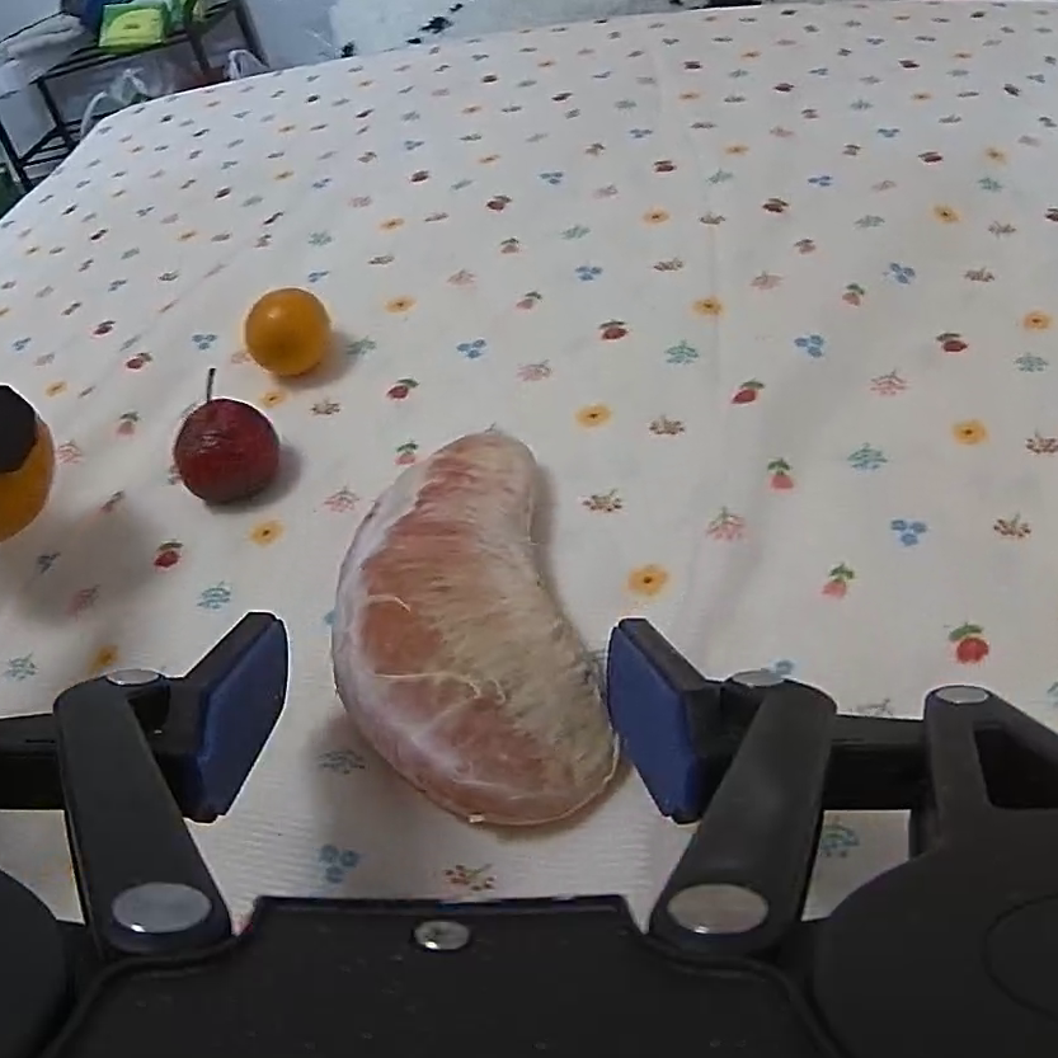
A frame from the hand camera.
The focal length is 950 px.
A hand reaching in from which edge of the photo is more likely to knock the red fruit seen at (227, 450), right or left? left
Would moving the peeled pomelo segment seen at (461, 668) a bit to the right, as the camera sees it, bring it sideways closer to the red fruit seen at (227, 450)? no
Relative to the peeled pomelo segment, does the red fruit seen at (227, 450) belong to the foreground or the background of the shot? the background
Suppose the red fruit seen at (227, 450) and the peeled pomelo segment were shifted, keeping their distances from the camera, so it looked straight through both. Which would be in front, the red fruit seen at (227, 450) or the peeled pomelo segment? the peeled pomelo segment
